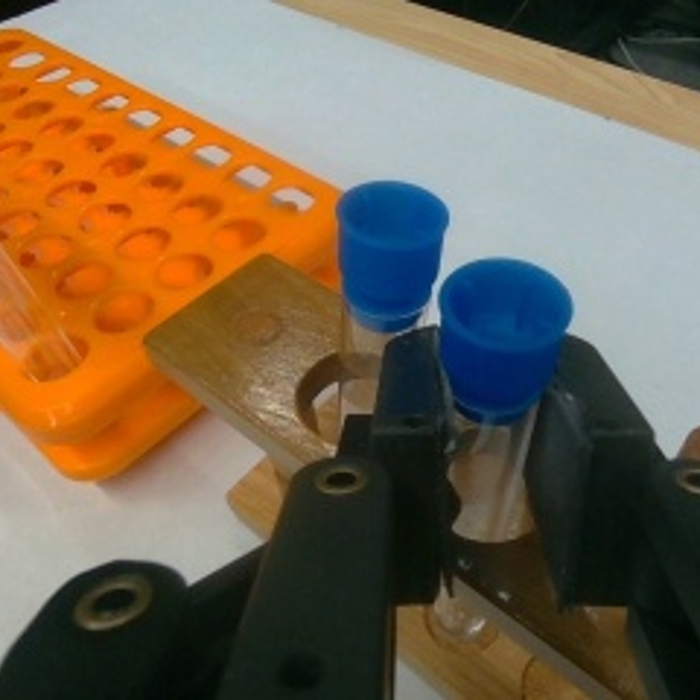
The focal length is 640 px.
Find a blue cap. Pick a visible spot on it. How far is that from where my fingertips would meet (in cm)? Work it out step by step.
Where the fingertips would meet: at (471, 386), depth: about 11.2 cm
Blue cap: at (506, 304), depth: about 8.3 cm
Ahead = object depth - fingertip depth = 8.3 - 11.2 = -2.9 cm
Right of the fingertips: about 0.2 cm
Down from the fingertips: about -1.2 cm
Total distance = sqrt(ahead^2 + right^2 + down^2) = sqrt((-2.9)^2 + 0.2^2 + (-1.2)^2) = 3.1 cm
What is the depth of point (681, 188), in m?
0.30
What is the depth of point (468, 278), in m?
0.08
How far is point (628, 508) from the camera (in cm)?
7.6
